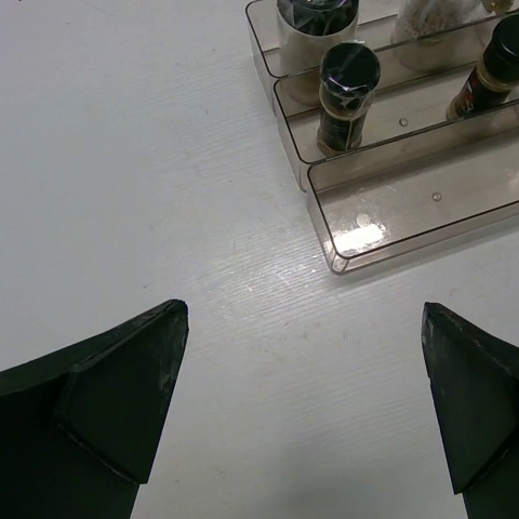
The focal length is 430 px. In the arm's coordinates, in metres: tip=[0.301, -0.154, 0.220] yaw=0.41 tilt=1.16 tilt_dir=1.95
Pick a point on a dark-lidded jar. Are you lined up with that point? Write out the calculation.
Dark-lidded jar: at (311, 26)
Spot straight below the gripper: (296, 352)
Offset right in the picture ≈ 0.006 m
Offset up in the picture ≈ 0.225 m
Picture right, in the arm's axes = (cos(yaw), sin(yaw)) = (cos(0.41), sin(0.41)) = (0.917, 0.399)
Picture up, in the arm's axes = (-sin(yaw), cos(yaw)) = (-0.399, 0.917)
Move = offset right × picture right + offset up × picture up = 0.006 × (0.917, 0.399) + 0.225 × (-0.399, 0.917) = (-0.084, 0.209) m
Goal = tip + move = (0.301, -0.154) + (-0.084, 0.209) = (0.217, 0.055) m
Distance to move = √((-0.084)² + 0.209²) = 0.225 m
Lined up (within 0.02 m)? 0.225 ≥ 0.02, so no
